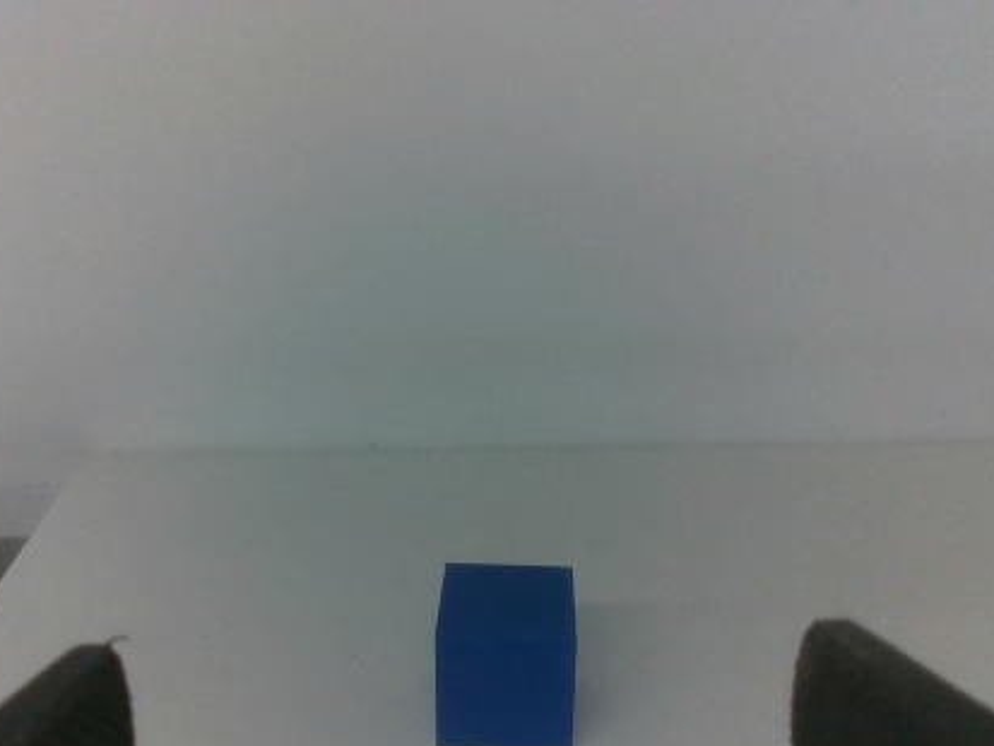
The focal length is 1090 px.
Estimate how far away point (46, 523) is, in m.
0.57
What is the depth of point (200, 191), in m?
0.59
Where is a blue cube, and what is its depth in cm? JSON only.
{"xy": [509, 602], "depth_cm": 40.1}
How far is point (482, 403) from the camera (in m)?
0.64
